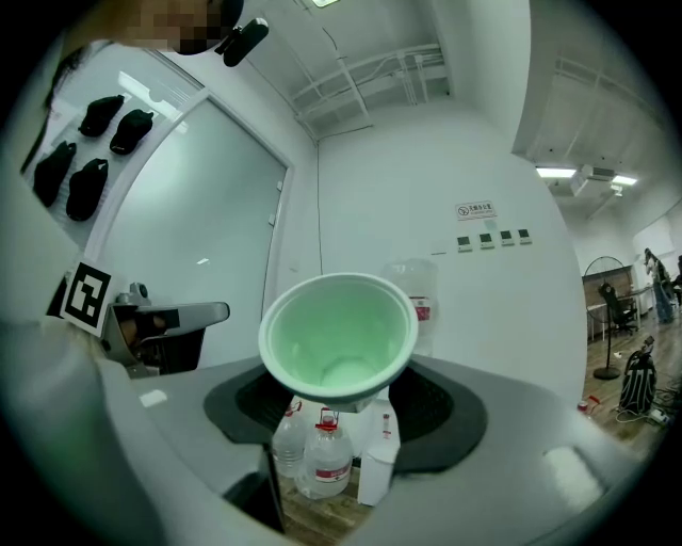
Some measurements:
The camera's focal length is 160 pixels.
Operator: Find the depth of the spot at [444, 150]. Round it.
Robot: ~1.00 m
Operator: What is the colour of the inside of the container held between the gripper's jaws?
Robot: Pale green
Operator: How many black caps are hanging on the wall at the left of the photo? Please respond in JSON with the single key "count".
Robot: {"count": 4}
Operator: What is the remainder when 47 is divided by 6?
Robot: Five
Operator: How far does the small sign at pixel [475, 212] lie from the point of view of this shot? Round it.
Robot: ~0.82 m
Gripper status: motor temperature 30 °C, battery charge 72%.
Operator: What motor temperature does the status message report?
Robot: The reported motor temperature is 30 °C.
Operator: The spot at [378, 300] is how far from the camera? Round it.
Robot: ~0.10 m
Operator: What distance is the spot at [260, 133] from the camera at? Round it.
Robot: ~0.98 m
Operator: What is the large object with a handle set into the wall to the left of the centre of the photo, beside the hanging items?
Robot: It is a door with a frosted panel.
